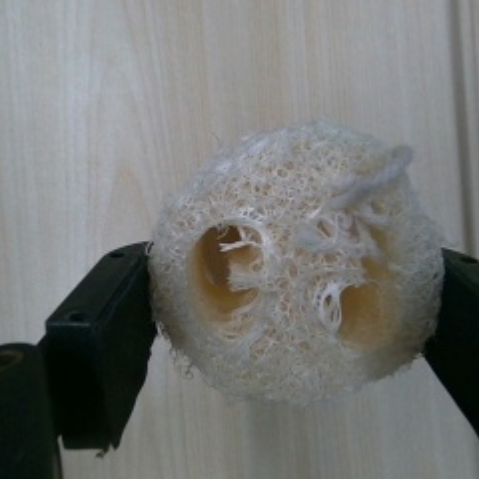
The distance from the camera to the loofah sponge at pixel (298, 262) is 0.073 metres.
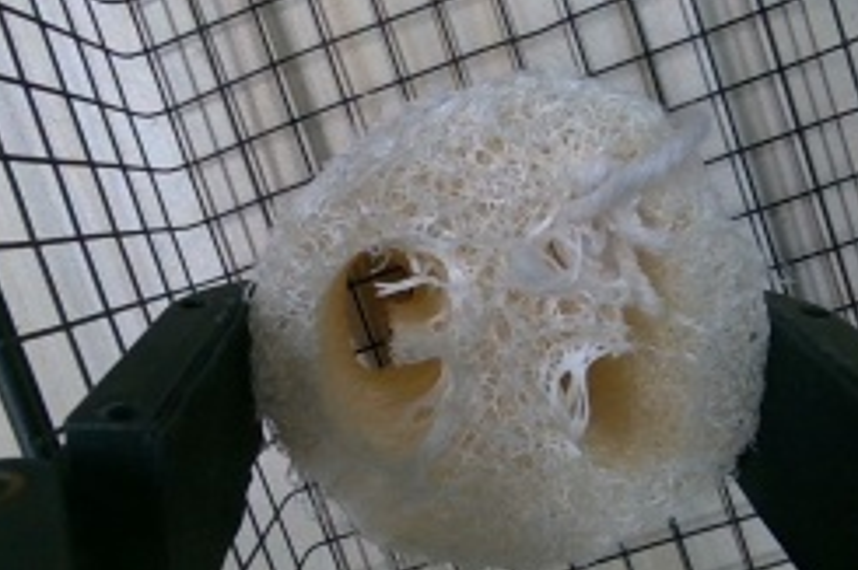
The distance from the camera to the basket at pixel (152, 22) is 0.171 metres.
